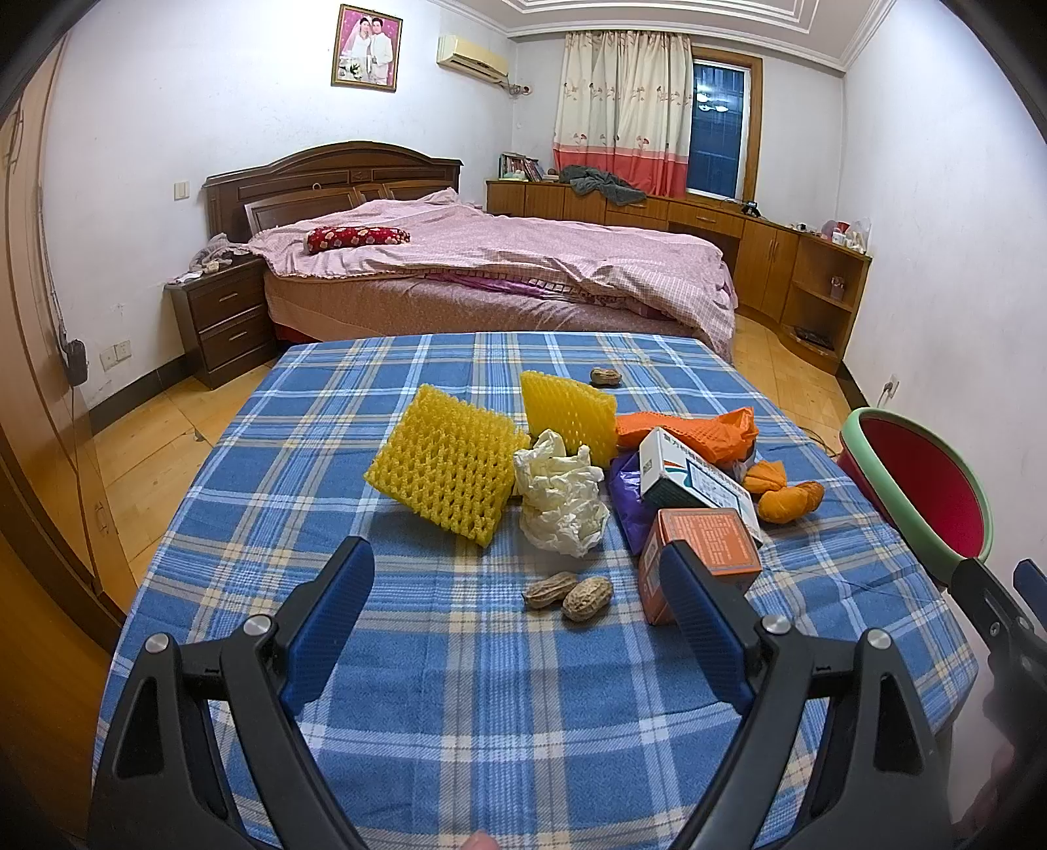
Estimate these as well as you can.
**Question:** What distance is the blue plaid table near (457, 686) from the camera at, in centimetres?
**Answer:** 15.3 centimetres

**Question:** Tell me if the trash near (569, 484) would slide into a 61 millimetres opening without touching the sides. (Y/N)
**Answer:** Y

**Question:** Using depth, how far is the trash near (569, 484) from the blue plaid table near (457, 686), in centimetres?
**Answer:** 12.1 centimetres

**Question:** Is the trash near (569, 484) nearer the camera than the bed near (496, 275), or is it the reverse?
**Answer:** the trash

